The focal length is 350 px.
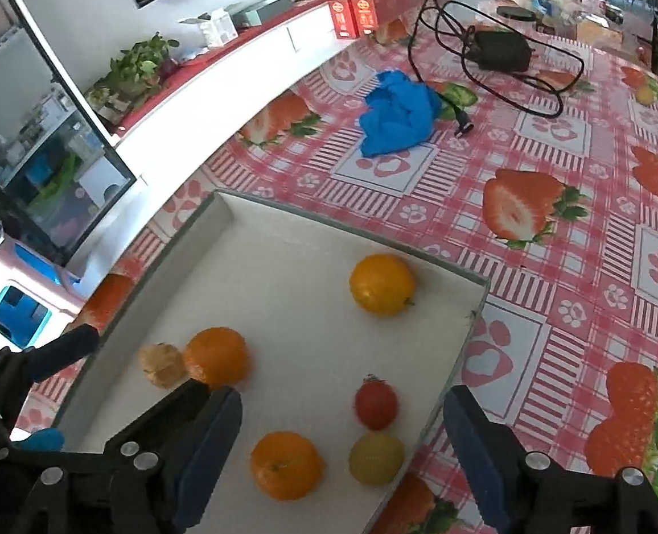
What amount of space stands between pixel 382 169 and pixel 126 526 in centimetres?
28.1

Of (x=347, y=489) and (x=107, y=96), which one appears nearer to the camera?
(x=347, y=489)

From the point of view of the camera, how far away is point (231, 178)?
0.991 feet

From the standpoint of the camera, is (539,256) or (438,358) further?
(539,256)

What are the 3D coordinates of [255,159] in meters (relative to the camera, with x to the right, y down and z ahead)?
(-0.068, -0.101, 0.313)

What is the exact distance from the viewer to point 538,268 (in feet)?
0.65

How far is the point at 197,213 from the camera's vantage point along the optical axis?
0.25m

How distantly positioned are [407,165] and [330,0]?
2083 mm

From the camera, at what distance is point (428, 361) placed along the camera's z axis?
7.16 inches

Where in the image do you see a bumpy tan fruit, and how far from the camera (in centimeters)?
[160, 363], 19.5 centimeters

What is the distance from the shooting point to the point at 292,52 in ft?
5.63

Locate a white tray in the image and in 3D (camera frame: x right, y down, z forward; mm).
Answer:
(253, 251), at (-56, -12, 255)

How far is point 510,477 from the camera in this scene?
60 mm

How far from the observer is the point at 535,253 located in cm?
20.4

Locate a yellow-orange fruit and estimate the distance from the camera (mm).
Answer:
(382, 284), 185 mm

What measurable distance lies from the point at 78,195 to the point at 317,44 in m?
1.56

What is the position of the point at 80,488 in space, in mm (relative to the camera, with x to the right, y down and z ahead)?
(-64, 53, 58)

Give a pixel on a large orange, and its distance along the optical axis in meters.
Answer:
(217, 356), 0.181 meters

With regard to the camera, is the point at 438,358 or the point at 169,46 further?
the point at 169,46

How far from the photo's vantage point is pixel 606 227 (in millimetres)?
200

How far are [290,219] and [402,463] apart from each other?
0.17 meters

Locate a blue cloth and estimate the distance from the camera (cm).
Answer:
[398, 112], 30.7 cm

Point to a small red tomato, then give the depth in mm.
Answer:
(375, 406), 162 mm
